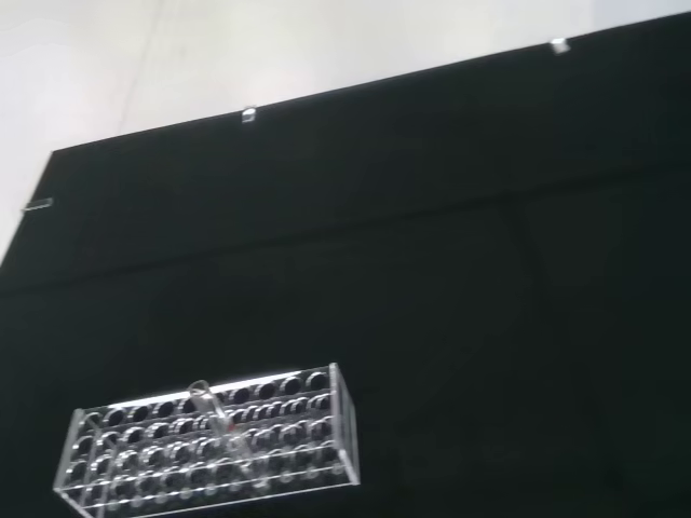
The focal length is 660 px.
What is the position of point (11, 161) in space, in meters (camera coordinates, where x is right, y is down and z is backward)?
(-0.554, -0.162, -1.093)

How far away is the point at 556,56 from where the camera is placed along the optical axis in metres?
1.004

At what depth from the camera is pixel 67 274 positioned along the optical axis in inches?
34.50

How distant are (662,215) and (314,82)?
0.592m

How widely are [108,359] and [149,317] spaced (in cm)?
6.6

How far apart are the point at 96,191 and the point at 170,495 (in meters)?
0.561

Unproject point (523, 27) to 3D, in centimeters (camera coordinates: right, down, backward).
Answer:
(28.0, -37.5, -107.0)

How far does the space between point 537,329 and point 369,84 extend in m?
0.557

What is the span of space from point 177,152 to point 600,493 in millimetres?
775

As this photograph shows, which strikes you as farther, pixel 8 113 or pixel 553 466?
pixel 8 113

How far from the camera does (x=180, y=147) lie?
3.429ft

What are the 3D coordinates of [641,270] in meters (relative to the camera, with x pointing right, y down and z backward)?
(0.301, 0.011, -0.684)

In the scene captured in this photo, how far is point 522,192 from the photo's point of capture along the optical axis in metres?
0.805

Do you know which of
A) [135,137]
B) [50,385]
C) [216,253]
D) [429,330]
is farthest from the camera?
[135,137]

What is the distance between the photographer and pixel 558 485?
545 millimetres

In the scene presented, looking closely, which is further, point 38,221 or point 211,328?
point 38,221

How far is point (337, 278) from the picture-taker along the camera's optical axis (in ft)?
2.513

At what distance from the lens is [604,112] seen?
2.897ft

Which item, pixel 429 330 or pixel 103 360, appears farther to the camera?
pixel 103 360

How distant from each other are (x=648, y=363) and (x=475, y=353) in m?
0.155

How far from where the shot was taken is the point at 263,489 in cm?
59.5

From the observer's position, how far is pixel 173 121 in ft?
3.601

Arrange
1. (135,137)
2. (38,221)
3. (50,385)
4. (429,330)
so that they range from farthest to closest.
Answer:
(135,137)
(38,221)
(50,385)
(429,330)
